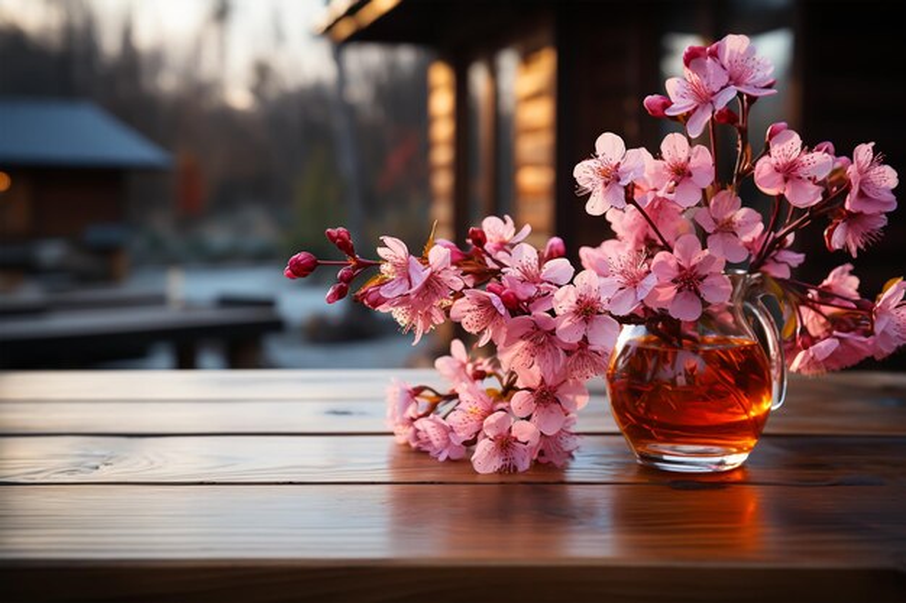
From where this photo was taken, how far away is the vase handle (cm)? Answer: 84.9 centimetres
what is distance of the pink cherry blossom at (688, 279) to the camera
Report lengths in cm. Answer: 80.8 centimetres
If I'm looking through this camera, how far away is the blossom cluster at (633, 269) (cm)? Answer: 79.9 centimetres
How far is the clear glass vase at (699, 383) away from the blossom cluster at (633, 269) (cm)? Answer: 7.2 centimetres
